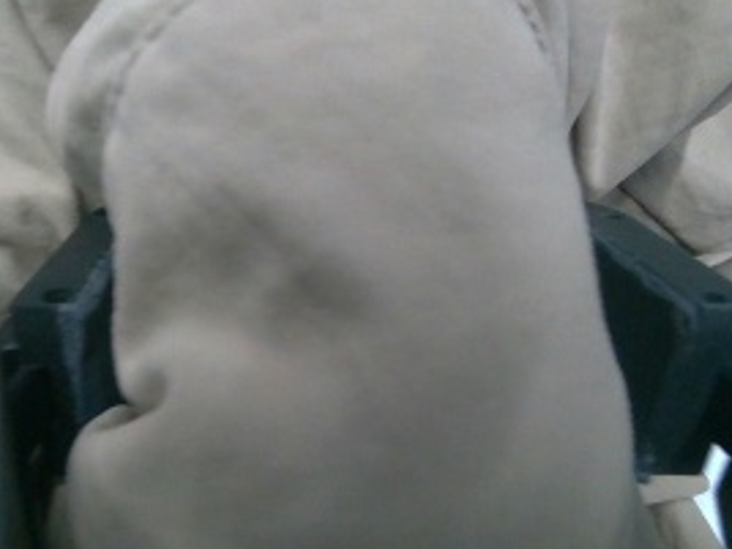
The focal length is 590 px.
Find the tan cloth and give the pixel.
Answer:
(350, 323)

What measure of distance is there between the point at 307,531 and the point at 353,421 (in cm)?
1.1

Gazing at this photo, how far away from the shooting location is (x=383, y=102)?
0.201 ft

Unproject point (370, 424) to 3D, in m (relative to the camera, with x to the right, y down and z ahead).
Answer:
(0.000, 0.014, 0.057)

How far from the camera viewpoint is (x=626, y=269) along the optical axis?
83 millimetres

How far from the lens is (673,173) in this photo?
106mm

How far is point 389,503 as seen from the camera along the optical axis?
5.7 cm

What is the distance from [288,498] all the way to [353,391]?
1.2cm

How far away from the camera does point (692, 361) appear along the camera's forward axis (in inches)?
2.98

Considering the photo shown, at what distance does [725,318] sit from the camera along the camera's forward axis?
7.4 centimetres

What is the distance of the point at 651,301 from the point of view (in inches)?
3.10

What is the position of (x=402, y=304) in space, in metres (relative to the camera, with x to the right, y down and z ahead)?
(0.003, 0.003, 0.058)

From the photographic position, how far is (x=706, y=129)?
0.111 m
